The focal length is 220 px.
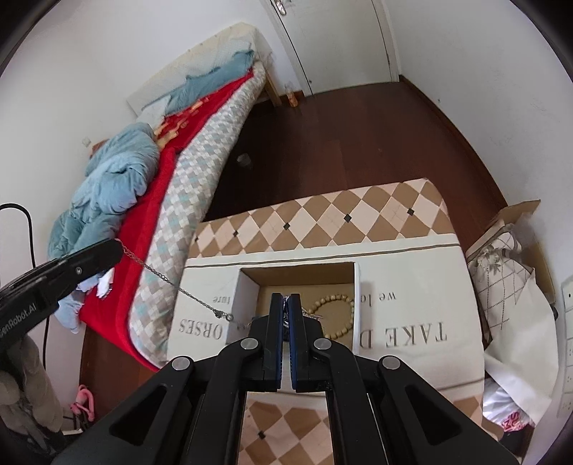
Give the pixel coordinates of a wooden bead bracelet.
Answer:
(337, 297)

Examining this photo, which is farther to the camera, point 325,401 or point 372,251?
point 372,251

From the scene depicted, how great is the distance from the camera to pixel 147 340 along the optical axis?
423mm

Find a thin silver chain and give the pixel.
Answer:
(179, 289)

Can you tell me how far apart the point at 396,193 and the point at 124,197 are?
81.6 cm

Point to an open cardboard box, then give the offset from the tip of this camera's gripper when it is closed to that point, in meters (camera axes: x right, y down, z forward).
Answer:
(247, 290), offset (-0.061, 0.040, 0.220)

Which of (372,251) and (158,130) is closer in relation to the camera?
(372,251)

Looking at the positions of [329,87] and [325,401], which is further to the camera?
[329,87]

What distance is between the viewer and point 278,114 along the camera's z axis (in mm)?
1696

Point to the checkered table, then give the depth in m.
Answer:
(322, 218), 0.414 m

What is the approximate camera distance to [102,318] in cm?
44.7

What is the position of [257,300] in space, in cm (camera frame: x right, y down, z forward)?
(-4.7, 9.9, 37.4)

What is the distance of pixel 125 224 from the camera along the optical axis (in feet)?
2.180

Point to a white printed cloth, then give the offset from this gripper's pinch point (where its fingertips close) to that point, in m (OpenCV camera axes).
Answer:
(412, 308), offset (0.185, 0.059, 0.146)

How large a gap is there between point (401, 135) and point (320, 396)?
1.360 m

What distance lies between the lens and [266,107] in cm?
188.0

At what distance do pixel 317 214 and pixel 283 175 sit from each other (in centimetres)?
87.8

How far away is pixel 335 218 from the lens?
1.325ft

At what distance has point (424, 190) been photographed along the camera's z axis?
1.181ft

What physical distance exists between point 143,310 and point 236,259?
289 millimetres

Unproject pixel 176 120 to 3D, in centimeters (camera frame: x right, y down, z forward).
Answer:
(-79.6, -89.5, 129.0)

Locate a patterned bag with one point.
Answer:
(501, 272)

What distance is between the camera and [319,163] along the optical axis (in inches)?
46.39
